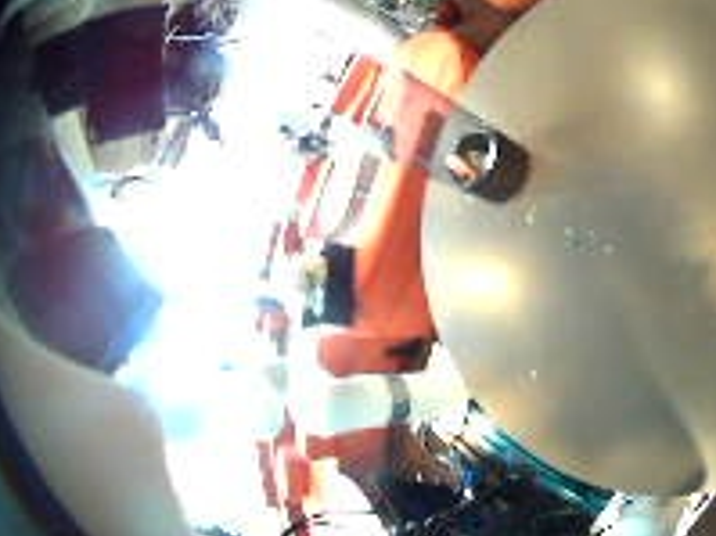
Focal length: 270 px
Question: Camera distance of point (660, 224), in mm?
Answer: 171 mm.

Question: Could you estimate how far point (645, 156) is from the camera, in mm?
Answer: 180 mm.

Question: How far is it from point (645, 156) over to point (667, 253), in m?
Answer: 0.130 m.

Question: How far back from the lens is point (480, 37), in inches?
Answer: 61.9 in.

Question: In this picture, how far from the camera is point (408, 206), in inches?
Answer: 42.0 in.

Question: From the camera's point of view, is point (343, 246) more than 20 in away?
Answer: Yes.

